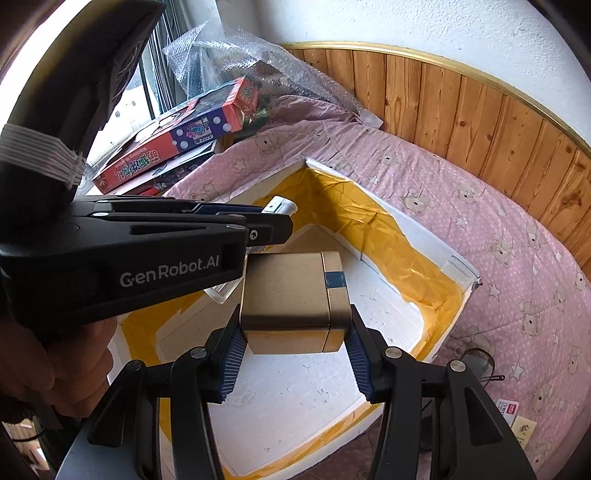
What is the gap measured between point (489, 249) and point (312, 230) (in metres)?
0.30

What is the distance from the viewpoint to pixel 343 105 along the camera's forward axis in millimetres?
505

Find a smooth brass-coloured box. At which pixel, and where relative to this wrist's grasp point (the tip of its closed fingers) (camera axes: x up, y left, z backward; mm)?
[292, 302], offset (13, 2, 27)

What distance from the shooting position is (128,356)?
0.581ft

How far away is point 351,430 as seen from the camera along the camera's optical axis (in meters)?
0.10

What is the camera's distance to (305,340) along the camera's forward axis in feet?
0.34

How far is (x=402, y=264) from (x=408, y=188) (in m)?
0.21

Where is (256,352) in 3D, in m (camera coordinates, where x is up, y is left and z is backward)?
(-0.057, 0.022, -0.117)

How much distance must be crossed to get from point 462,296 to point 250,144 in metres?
0.45

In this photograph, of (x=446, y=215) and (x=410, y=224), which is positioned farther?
(x=446, y=215)

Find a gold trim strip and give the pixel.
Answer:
(480, 77)

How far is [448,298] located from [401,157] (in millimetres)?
347

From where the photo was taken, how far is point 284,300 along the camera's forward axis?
0.338ft

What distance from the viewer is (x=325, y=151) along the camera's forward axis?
454 mm

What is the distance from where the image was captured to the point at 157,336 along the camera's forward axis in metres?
0.26

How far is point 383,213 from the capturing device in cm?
20.1

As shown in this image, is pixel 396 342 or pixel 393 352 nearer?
pixel 393 352

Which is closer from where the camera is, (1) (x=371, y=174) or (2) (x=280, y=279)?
(2) (x=280, y=279)

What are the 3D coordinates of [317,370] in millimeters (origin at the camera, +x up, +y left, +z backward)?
(-133, -25, -227)
